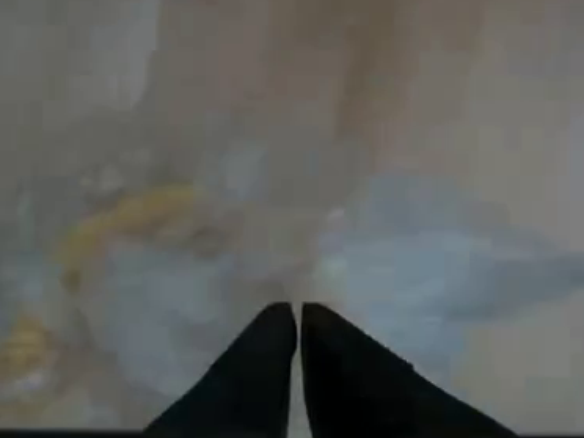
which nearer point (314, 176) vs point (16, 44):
Point (16, 44)
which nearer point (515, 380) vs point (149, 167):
Point (149, 167)
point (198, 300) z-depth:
8.7 inches
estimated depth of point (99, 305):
8.1 inches
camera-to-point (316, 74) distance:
9.2 inches
